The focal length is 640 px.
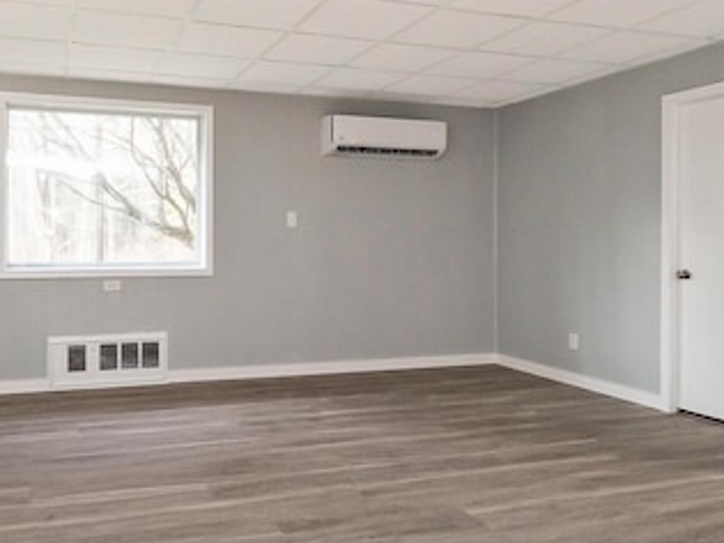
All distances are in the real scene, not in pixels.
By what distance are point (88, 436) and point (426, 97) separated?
398cm

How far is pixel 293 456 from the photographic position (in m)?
3.43

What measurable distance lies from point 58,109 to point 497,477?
13.2ft

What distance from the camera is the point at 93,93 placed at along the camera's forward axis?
4742 millimetres

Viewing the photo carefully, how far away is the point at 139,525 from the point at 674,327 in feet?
12.7

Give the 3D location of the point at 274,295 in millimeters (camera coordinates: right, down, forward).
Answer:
(-781, 208, 5462)

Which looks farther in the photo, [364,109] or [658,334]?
[364,109]

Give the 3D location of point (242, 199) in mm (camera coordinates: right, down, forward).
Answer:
(-1033, -607, 5313)

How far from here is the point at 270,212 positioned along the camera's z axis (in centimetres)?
544

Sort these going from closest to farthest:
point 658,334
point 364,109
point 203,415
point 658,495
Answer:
point 658,495 < point 203,415 < point 658,334 < point 364,109

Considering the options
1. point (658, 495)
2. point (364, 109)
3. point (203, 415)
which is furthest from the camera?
point (364, 109)

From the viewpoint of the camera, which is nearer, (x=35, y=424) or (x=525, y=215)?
(x=35, y=424)

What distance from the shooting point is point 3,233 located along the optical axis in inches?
176

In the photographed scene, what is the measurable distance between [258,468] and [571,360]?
129 inches

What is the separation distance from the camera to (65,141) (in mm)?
4785

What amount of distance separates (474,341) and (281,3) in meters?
3.90

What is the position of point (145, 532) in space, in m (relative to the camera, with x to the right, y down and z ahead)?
(-0.85, 1.02, 2.41)

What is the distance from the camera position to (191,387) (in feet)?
16.1

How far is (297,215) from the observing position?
556 cm

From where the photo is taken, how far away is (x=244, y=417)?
4131 millimetres

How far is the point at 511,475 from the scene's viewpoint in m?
3.34

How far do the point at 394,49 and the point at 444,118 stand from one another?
1928 millimetres

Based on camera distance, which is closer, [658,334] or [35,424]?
[35,424]
